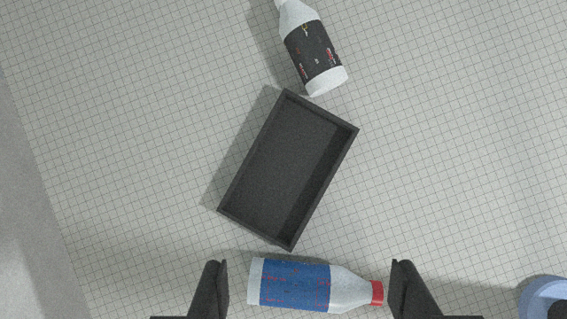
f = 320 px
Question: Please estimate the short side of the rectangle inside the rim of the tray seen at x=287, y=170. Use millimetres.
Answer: 101 millimeters

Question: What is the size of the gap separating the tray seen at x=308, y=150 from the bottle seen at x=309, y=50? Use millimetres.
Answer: 5 millimeters

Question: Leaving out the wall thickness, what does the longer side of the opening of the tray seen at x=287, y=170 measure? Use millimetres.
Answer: 172 millimeters

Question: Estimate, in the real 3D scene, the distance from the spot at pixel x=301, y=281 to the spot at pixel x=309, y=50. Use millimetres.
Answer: 276 millimeters

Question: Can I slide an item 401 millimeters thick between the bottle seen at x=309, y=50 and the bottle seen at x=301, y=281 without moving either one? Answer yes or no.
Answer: no

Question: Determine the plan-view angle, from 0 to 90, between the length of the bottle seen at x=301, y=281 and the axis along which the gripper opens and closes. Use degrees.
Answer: 6 degrees

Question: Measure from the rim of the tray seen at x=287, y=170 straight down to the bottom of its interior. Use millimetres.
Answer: 19 millimeters

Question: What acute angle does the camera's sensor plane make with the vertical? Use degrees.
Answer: 88 degrees

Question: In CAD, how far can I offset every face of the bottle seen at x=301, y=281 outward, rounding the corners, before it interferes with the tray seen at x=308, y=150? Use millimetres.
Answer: 10 millimeters

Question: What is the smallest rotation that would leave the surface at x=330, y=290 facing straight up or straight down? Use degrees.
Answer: 16 degrees

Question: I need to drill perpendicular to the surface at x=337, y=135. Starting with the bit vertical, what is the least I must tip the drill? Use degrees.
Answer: 0 degrees

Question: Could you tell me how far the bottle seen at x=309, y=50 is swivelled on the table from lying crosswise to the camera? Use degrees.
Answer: 64 degrees

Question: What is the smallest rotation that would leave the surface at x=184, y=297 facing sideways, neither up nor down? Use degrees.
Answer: 90 degrees

